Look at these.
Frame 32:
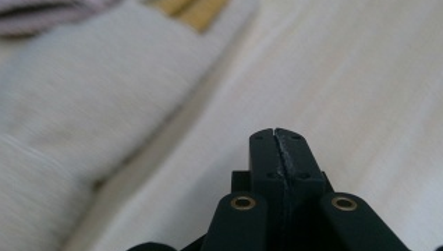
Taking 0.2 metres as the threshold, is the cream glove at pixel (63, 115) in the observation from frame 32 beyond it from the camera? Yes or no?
no

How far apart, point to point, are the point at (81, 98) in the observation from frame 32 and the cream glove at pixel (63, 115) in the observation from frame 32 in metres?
0.010 metres

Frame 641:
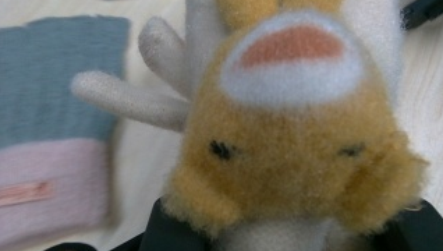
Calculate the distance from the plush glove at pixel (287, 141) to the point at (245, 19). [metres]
0.033 metres

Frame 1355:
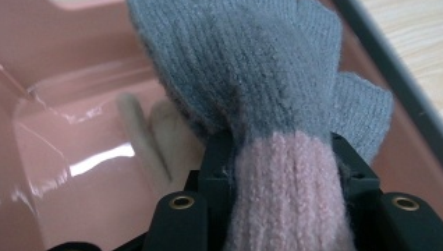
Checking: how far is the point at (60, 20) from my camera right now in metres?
0.169 metres

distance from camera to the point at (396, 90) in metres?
0.139 metres

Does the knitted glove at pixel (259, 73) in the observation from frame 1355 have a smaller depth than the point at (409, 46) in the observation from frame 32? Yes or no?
yes

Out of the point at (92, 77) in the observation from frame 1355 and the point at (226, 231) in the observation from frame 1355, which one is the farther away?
the point at (92, 77) in the observation from frame 1355

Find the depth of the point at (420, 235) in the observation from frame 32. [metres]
0.115 metres

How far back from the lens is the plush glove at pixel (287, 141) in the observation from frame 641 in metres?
0.058 metres

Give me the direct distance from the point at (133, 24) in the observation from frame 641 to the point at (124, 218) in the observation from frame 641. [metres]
0.141 metres

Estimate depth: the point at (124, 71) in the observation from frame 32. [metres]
0.138 metres

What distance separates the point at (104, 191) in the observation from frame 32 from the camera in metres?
0.132 metres

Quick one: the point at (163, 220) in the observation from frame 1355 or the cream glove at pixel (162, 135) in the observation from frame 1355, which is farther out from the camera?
the cream glove at pixel (162, 135) in the observation from frame 1355

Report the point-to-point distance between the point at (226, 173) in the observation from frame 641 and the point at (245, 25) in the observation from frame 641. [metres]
0.035 metres

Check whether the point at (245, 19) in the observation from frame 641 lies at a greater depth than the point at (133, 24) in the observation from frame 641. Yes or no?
no

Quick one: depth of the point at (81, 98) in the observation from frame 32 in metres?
0.131 metres

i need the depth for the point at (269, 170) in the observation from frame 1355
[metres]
0.075 metres

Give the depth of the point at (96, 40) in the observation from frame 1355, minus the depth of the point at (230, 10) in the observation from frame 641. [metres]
0.113 metres

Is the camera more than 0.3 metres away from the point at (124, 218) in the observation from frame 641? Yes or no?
no

